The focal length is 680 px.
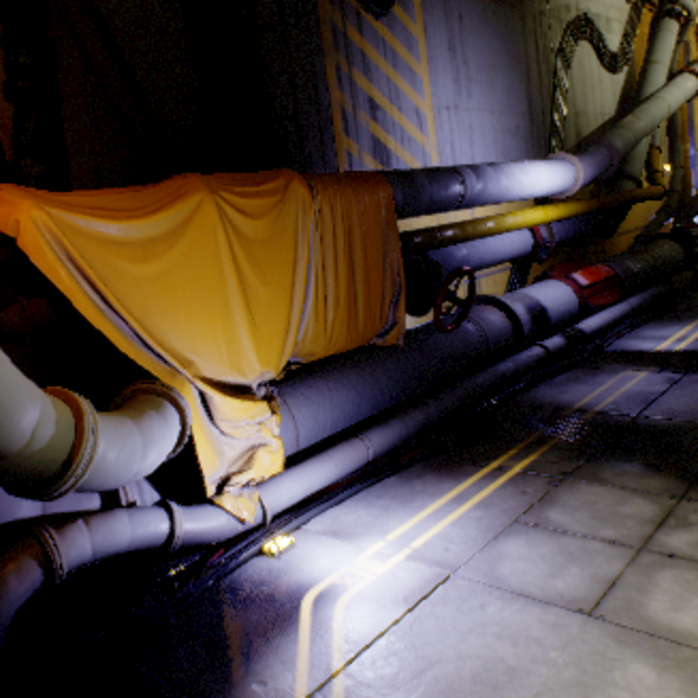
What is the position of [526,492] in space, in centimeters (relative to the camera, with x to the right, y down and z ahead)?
(120, 97, 494)

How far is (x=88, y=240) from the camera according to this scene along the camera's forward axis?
387 cm

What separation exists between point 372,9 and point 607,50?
7497 mm

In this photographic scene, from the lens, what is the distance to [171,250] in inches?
172

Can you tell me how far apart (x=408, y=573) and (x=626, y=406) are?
3.36m

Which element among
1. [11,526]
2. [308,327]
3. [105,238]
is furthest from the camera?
[308,327]

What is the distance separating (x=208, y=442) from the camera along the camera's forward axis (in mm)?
4338

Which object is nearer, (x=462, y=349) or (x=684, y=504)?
(x=684, y=504)

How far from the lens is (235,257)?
485 cm

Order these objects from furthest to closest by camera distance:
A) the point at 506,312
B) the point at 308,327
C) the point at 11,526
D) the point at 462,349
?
the point at 506,312
the point at 462,349
the point at 308,327
the point at 11,526

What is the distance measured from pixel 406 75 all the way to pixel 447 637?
7.08 meters

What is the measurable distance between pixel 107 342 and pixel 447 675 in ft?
11.8

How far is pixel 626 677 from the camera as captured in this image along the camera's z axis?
3.06 metres

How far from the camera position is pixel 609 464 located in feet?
17.2

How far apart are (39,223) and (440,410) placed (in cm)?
386

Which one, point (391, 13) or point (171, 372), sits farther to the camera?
point (391, 13)

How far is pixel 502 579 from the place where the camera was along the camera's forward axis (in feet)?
12.7

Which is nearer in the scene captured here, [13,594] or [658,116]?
[13,594]

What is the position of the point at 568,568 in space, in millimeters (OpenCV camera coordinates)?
(1173, 1178, 3923)

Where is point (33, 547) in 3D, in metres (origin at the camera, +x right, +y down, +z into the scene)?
(-1.64, 1.01, 3.46)

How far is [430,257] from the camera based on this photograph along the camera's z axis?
766cm

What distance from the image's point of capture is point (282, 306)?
17.2 ft

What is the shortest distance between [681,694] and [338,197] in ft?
13.5
